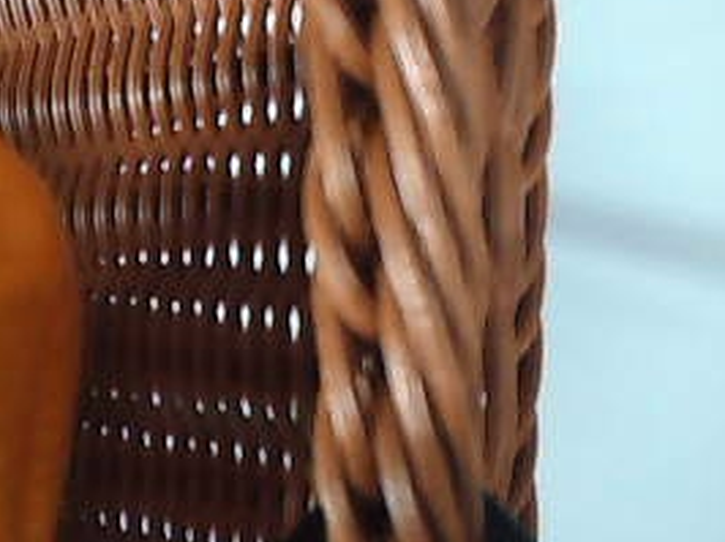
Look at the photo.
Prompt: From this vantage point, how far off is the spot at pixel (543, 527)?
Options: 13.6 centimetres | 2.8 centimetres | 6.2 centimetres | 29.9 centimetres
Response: 29.9 centimetres

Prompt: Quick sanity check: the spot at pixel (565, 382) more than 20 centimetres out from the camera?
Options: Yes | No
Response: Yes

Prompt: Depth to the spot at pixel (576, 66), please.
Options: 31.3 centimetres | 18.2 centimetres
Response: 31.3 centimetres

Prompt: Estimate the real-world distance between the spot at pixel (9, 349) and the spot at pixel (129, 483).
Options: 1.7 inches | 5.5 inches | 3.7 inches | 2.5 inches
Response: 1.7 inches

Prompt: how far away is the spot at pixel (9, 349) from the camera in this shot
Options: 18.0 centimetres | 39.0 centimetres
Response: 18.0 centimetres

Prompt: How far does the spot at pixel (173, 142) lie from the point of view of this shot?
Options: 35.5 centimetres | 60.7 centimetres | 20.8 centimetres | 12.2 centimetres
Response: 20.8 centimetres

